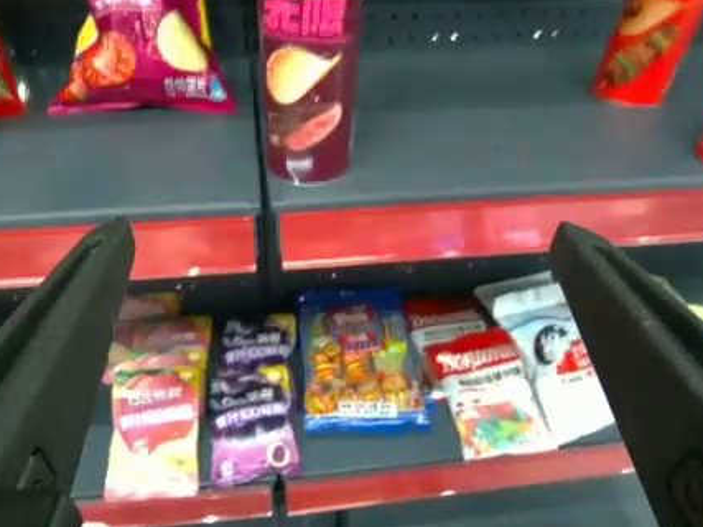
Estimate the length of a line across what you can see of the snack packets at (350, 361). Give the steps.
Real span ≈ 16.1 cm
Opposite edges: (303, 364), (416, 358)
Span in the image = √((416 − 303)² + (364 − 358)²) = 113 px
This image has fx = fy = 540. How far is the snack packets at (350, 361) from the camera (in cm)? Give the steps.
Depth = focal length × real span / span in the image = 540 × 16.1 / 113 = 76.9 cm
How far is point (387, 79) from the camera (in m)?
0.540
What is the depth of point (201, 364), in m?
0.754
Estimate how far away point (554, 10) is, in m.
0.610
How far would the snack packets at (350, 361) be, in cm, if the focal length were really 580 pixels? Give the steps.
Depth = focal length × real span / span in the image = 580 × 16.1 / 113 = 82.6 cm
